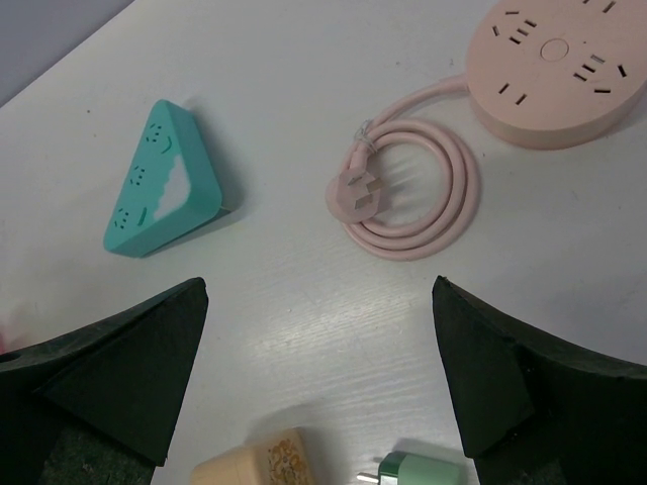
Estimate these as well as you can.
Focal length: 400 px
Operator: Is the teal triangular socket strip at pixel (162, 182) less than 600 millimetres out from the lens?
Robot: Yes
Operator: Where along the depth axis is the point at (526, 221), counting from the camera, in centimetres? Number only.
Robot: 24.8
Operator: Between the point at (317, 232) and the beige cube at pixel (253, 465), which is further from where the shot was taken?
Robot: point at (317, 232)
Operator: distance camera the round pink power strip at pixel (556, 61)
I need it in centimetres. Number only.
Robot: 22.8
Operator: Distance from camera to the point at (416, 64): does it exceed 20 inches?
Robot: No
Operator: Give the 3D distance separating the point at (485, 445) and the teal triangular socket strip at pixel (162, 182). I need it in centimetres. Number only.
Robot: 31.2
